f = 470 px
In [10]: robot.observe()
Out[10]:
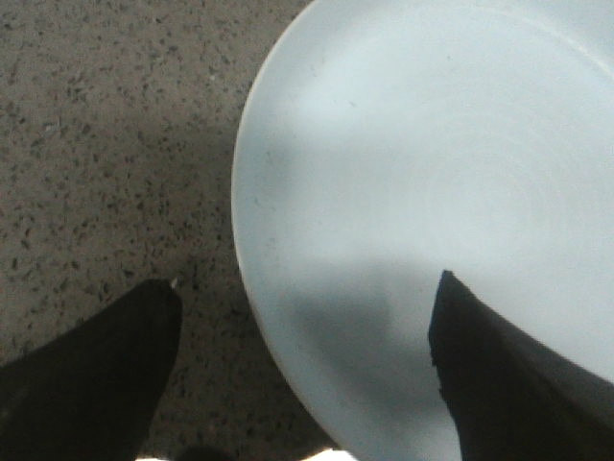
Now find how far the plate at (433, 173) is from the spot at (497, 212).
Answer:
Around 2.8 centimeters, point to point.
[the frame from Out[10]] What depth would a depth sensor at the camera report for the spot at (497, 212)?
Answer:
17.5 centimeters.
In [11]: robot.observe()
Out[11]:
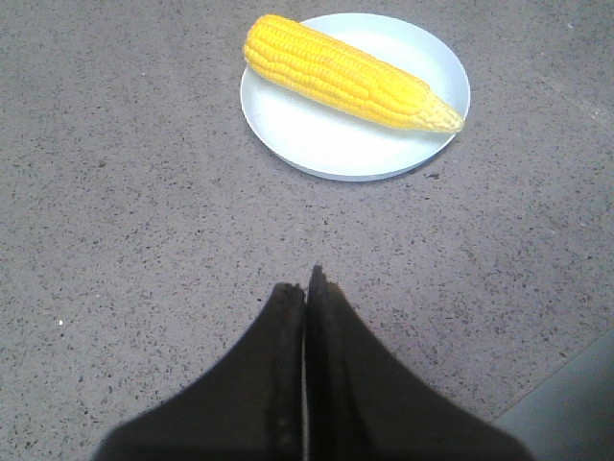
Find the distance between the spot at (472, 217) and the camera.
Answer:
The camera is 33.3 centimeters from the spot at (472, 217).
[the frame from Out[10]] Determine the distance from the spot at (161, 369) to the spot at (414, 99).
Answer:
Approximately 13.2 centimeters.
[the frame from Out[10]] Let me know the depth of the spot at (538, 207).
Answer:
Roughly 17.8 centimeters.
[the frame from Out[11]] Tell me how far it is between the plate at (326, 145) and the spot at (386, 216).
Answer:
roughly 7.7 centimeters
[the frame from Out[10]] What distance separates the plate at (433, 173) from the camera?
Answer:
It's roughly 17.5 centimeters from the lens.
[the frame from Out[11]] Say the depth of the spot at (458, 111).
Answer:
Estimated at 36.4 centimeters.
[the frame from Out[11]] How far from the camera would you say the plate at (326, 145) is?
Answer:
The depth is 36.9 centimeters.
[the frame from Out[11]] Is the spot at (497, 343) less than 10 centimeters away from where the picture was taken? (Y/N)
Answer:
N
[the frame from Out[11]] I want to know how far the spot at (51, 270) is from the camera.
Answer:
The camera is 32.2 centimeters from the spot at (51, 270).
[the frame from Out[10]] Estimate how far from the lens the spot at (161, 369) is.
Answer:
10.3 centimeters.
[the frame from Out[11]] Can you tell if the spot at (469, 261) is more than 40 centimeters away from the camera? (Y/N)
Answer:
N
